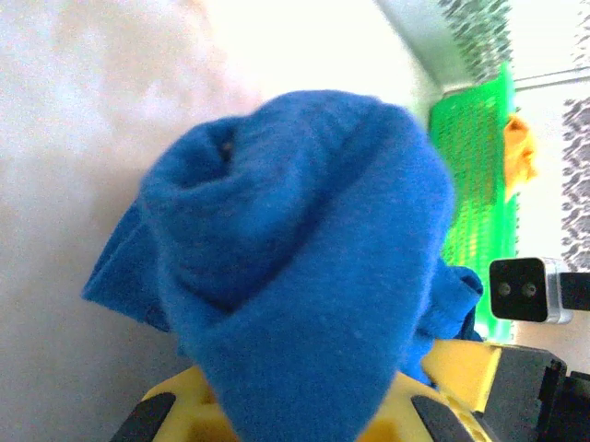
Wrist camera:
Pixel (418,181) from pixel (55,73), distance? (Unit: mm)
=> about 121mm
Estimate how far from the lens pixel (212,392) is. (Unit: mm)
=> about 65mm
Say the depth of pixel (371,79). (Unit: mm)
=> about 339mm
